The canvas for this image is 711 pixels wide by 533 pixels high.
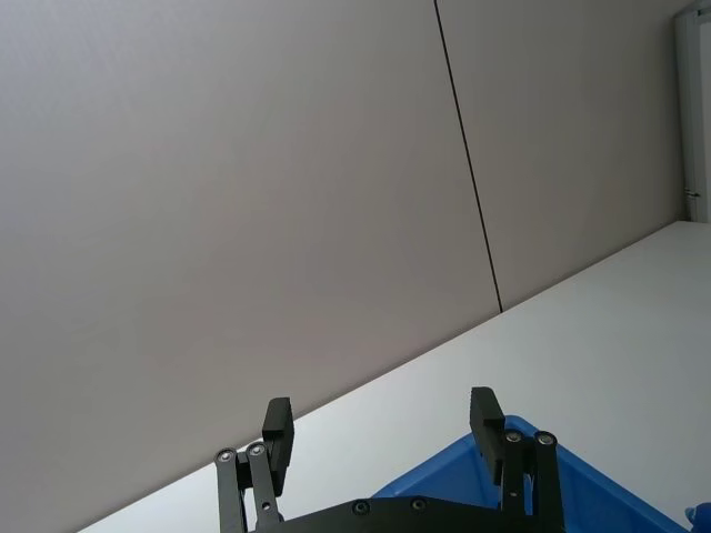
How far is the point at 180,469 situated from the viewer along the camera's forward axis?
19.80 inches

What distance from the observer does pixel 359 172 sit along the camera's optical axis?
21.44 inches

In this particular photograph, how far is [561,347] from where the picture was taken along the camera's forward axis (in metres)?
0.549

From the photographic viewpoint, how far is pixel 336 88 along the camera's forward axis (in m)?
0.516

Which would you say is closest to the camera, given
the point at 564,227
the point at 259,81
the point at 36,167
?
the point at 36,167

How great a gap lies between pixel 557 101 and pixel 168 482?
2.386 feet

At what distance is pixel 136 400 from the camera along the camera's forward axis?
472 millimetres

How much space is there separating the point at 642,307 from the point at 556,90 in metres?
0.332

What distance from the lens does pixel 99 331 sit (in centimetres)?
44.7

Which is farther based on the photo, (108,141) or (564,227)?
(564,227)

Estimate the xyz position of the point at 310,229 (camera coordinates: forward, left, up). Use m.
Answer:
(0.528, 0.056, 0.037)

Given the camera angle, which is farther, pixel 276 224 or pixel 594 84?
pixel 594 84

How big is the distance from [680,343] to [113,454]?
646mm

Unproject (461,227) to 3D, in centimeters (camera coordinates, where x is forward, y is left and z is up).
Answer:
(62.3, -14.8, 4.6)

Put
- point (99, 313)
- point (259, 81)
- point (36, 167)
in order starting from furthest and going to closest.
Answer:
point (259, 81), point (99, 313), point (36, 167)

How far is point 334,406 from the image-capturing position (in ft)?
1.809

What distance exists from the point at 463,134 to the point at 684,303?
0.365 meters

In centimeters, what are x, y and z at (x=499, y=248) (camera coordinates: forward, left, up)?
(65.8, -21.4, 1.7)

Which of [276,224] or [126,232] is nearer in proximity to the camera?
[126,232]

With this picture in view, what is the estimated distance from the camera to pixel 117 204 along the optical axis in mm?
437

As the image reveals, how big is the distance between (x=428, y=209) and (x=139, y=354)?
393 millimetres

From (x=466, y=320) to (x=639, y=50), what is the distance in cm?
50.9

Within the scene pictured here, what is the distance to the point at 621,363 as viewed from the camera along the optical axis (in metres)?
0.492
